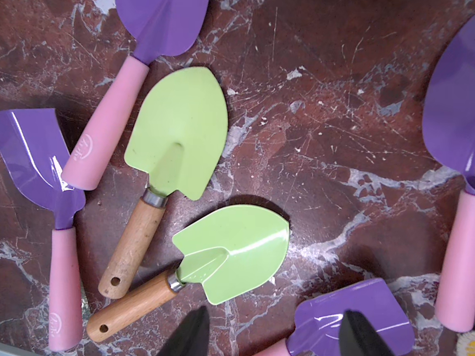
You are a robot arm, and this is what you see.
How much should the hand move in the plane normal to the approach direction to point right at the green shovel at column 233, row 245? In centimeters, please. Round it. 4 centimeters left / 8 centimeters down.
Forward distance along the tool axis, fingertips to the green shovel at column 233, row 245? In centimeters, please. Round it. 12 centimeters.
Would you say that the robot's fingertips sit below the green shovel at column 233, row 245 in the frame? Yes.
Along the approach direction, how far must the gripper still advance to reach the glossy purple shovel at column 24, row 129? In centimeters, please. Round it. 15 centimeters.
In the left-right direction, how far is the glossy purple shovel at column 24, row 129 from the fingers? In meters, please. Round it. 0.20 meters left.
